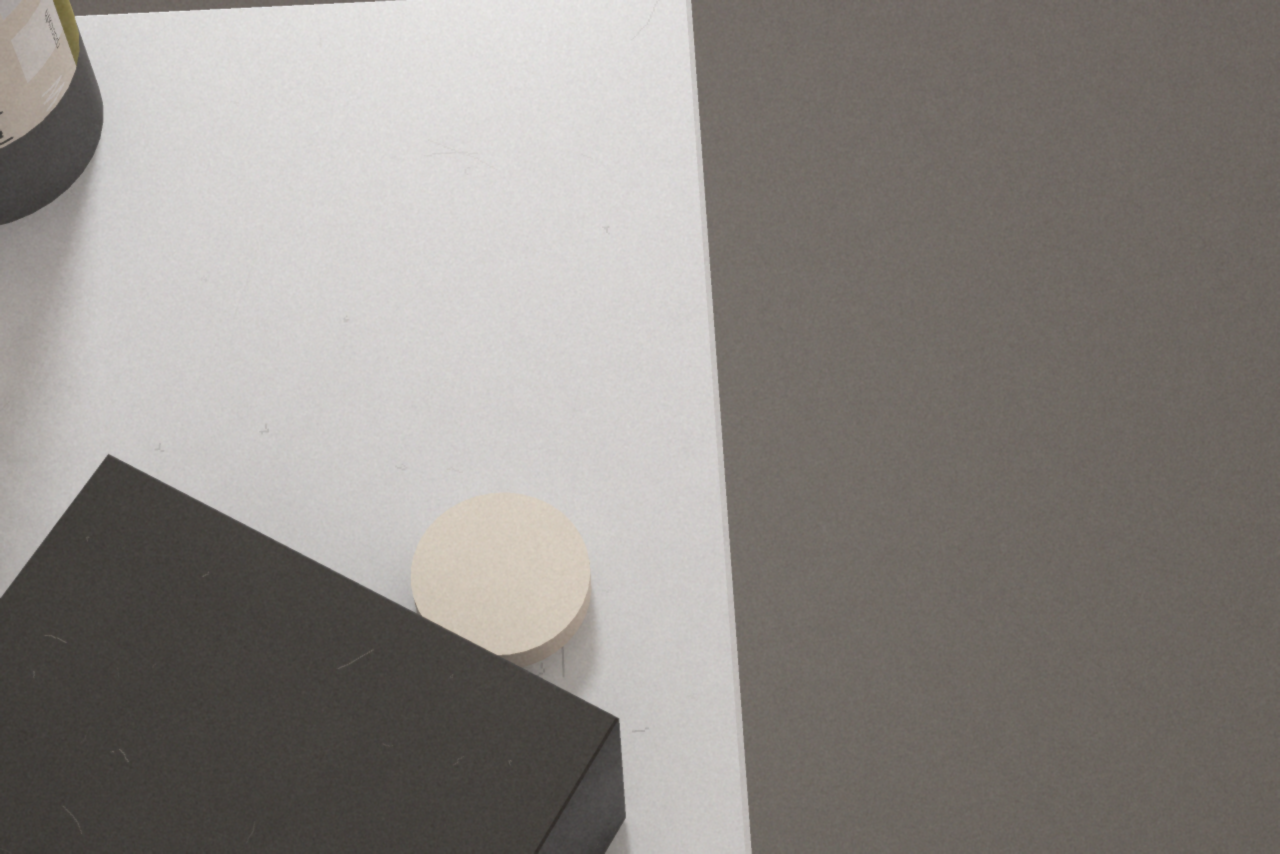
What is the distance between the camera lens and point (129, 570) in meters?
0.700

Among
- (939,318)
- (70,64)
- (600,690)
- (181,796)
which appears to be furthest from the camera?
(939,318)

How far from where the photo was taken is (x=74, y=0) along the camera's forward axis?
1951 mm

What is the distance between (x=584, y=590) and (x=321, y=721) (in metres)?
0.120

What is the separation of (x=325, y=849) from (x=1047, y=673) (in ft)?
3.493

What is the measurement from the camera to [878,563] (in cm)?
170.2

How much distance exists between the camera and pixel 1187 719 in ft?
5.391

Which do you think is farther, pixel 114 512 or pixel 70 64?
pixel 70 64

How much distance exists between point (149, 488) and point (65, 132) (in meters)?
0.183

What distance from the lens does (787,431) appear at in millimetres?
1753

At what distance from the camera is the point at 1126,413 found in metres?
1.755

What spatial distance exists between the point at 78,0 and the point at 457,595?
1302 millimetres

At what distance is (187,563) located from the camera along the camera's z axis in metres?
0.700

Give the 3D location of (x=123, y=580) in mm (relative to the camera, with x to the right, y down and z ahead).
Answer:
(-145, 43, 698)

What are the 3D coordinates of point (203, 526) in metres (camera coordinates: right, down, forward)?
(-0.124, 0.028, 0.706)

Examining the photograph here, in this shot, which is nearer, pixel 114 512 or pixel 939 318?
pixel 114 512

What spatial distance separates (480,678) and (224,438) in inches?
6.78

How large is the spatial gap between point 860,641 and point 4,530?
0.953 metres

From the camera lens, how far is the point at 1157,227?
183.0cm

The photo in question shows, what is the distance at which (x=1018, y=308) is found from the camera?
5.901 ft

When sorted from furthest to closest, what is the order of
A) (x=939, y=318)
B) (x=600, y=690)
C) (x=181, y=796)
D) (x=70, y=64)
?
(x=939, y=318)
(x=70, y=64)
(x=600, y=690)
(x=181, y=796)

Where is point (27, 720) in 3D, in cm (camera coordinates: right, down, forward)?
(-16.8, 8.0, 67.8)
